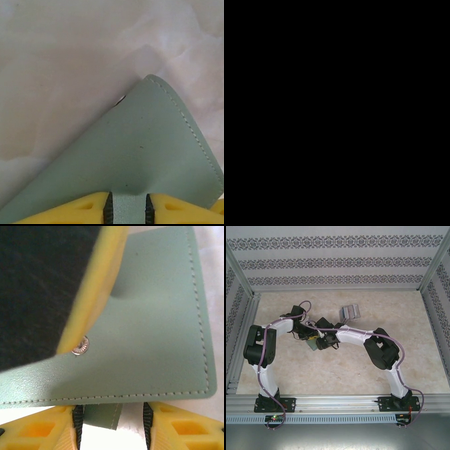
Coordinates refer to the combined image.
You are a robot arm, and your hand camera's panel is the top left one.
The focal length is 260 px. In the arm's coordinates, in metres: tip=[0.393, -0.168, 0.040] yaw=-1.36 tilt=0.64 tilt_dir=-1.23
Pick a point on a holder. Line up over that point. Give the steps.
Holder: pixel (132, 147)
Where the gripper would land: (122, 198)
Offset right in the image ~ 0.005 m
Offset up in the image ~ 0.018 m
Image right, in the arm's axes = (cos(yaw), sin(yaw)) = (cos(-1.36), sin(-1.36)) = (0.209, -0.978)
Image up, in the arm's axes = (-sin(yaw), cos(yaw)) = (0.978, 0.209)
Move = offset right * image right + offset up * image up = 0.005 * (0.209, -0.978) + 0.018 * (0.978, 0.209) = (0.019, -0.001) m
Target = tip + move = (0.393, -0.168) + (0.019, -0.001) = (0.412, -0.169) m
Distance to move = sqrt(0.019**2 + (-0.001)**2) = 0.019 m
Lined up before the move (within 0.02 m)? 0.019 < 0.02, so yes
